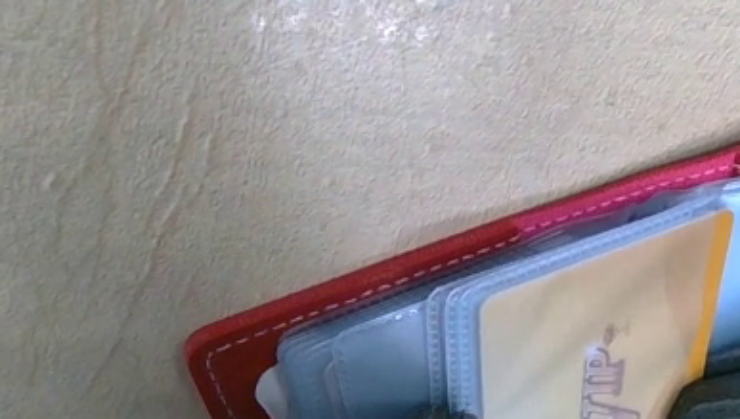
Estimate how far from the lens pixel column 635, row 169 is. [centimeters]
14.3 cm.

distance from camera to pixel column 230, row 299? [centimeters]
13.0 cm.

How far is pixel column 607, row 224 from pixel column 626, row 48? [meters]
0.032 m.

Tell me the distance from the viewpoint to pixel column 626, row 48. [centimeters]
12.8 cm.

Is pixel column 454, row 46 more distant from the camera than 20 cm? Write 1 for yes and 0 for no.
0

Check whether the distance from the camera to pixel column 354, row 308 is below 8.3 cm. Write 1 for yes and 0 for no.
0

